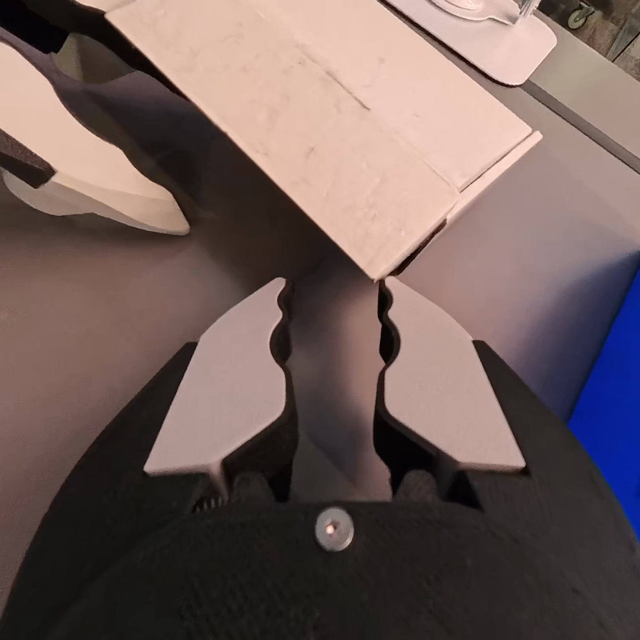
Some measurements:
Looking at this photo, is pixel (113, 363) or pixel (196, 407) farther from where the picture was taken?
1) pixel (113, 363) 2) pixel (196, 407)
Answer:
1
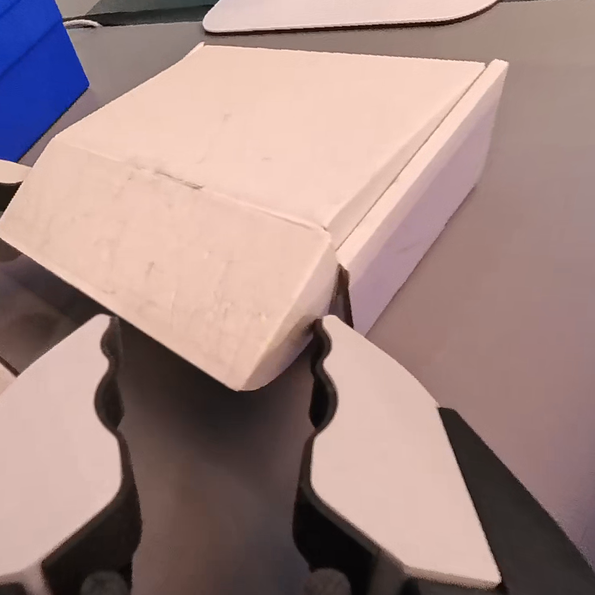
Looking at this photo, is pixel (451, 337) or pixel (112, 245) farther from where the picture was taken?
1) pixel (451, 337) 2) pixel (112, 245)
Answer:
1
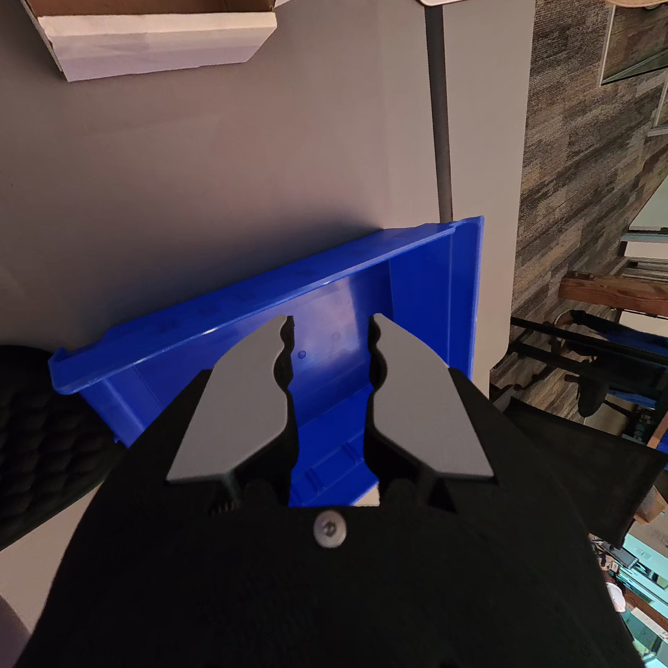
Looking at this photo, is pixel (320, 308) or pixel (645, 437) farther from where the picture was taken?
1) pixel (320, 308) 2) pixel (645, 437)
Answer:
2
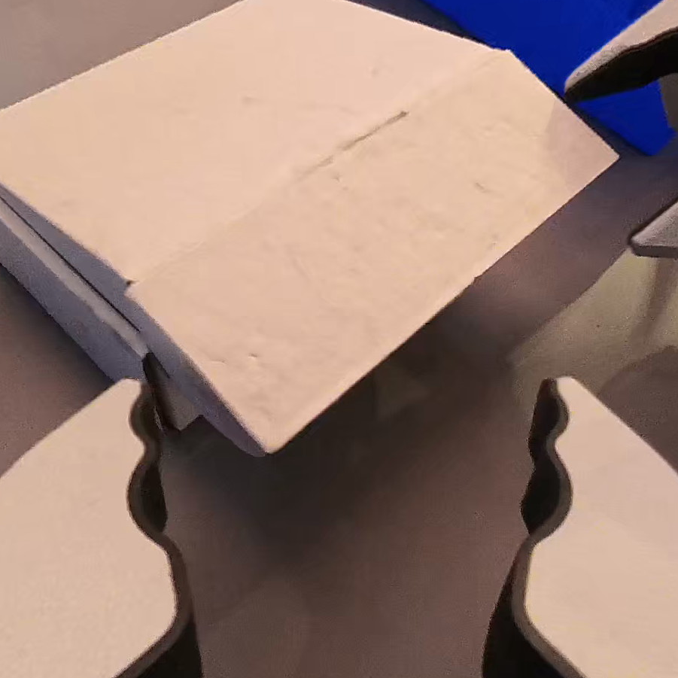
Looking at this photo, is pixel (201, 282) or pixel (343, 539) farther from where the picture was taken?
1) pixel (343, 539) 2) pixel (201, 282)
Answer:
1
